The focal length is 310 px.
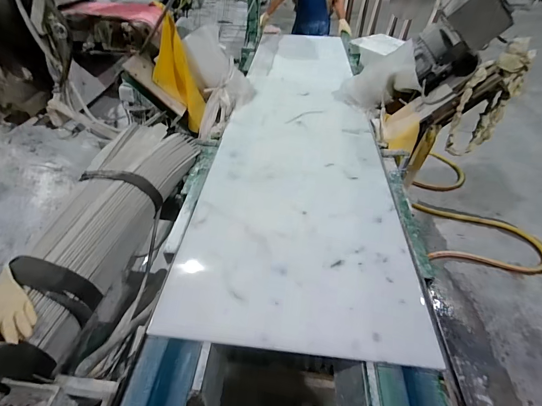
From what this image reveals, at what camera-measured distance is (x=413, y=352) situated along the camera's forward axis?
2.113 feet

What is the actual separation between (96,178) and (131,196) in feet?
0.47

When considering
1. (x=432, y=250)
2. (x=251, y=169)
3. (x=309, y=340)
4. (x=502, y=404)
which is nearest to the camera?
(x=309, y=340)

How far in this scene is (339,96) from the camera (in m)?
1.55

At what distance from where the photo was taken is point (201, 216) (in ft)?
2.96

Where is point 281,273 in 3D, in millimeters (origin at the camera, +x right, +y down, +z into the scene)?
(24, 171, 752)

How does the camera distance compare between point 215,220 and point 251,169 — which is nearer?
point 215,220

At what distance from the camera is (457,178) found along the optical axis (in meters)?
2.34

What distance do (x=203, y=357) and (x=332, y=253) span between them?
0.40m

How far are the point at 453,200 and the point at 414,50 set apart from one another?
48.69 inches

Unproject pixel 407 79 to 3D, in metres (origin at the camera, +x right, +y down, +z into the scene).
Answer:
(0.560, -0.510, 1.309)

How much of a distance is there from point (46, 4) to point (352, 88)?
2.13 m

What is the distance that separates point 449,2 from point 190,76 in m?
1.02

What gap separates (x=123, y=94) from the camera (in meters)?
2.00

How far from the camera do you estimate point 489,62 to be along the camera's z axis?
1165 mm

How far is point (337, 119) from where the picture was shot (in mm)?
1376

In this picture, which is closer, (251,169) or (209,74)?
(251,169)

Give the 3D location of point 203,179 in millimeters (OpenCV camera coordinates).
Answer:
(-228, -81, 1040)

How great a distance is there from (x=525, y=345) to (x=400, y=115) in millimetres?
1165

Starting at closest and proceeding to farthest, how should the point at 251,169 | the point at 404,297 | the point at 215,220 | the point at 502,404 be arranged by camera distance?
the point at 404,297 → the point at 215,220 → the point at 251,169 → the point at 502,404

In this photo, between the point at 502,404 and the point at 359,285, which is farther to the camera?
the point at 502,404

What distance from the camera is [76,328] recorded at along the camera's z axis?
0.81 meters

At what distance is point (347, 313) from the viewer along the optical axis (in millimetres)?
698
